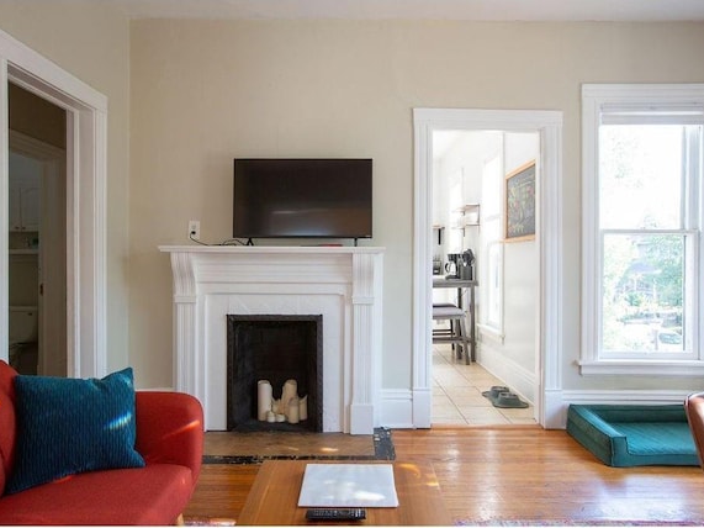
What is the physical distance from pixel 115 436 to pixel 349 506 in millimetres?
906

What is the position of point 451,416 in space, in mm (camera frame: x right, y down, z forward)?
(737, 1125, 3386)

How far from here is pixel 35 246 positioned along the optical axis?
155 inches

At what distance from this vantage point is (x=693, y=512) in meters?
2.15

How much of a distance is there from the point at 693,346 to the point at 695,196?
1040 mm

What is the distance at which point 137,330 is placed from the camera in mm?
3158

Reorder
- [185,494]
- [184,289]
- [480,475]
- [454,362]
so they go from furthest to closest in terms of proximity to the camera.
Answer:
[454,362] → [184,289] → [480,475] → [185,494]

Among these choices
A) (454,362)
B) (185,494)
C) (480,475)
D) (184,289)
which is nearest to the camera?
(185,494)

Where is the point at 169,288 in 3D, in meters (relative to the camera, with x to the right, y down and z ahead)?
(-1.26, 0.17, 3.15)

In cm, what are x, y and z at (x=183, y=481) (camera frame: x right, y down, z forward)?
(-61, 79, 164)

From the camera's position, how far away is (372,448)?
278 centimetres

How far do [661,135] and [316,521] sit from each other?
3.40 metres

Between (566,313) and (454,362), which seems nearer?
(566,313)

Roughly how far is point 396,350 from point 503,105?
1839mm

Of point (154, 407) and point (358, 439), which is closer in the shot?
point (154, 407)

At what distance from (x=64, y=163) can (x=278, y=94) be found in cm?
188

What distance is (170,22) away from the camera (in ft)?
10.2

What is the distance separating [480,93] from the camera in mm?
3143

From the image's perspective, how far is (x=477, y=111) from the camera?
3.13 metres

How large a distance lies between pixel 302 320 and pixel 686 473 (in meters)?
2.34

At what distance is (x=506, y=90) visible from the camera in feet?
10.3

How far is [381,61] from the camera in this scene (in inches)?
123

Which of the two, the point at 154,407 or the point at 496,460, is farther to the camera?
the point at 496,460
